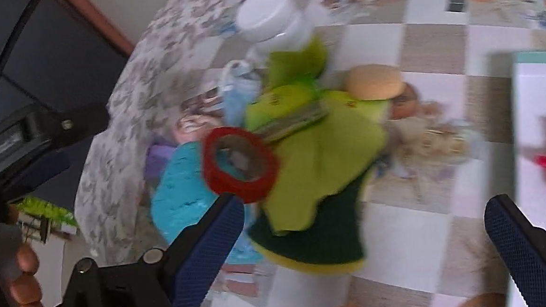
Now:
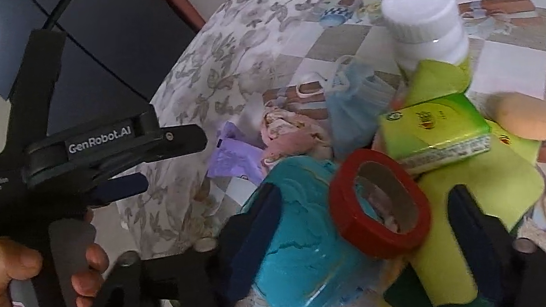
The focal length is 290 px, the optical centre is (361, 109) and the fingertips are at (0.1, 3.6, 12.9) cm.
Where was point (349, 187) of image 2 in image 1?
[211, 154]
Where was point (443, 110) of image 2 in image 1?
[290, 89]
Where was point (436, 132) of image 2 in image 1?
[281, 106]
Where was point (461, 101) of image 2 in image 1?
[307, 79]
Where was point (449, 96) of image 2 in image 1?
[300, 78]
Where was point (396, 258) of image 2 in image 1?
[256, 204]
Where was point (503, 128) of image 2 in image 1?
[350, 95]
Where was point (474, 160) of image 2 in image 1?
[319, 124]
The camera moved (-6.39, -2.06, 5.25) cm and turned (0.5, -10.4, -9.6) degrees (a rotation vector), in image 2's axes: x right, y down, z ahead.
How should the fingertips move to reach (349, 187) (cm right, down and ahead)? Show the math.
In image 1: (211, 154)
Lens distortion: too large to triangulate
Estimated depth ~ 13.0 cm
Right of the camera = (x - centre x) * depth / focal length = (349 - 361) * 13.0 / 290 = -0.5 cm
Down from the camera = (y - centre y) * depth / focal length = (187 - 109) * 13.0 / 290 = 3.5 cm
Offset = (right, down, depth) - fingertips = (-0.5, 3.5, 13.0) - (0.1, 3.6, 12.9) = (-0.6, -0.1, 0.1) cm
Between the fingers? yes
